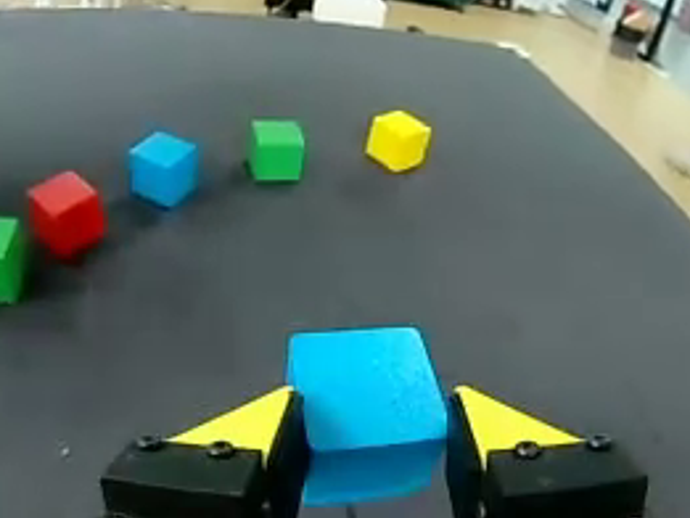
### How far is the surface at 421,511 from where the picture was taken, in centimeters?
Roughly 20.5 cm.

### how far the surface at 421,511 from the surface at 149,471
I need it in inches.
Roughly 6.3 in.

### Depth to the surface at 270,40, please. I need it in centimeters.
Roughly 54.9 cm.

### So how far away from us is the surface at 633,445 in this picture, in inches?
Roughly 9.4 in.

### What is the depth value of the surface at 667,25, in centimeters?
Roughly 358.5 cm.

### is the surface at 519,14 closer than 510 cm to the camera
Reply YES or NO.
YES.

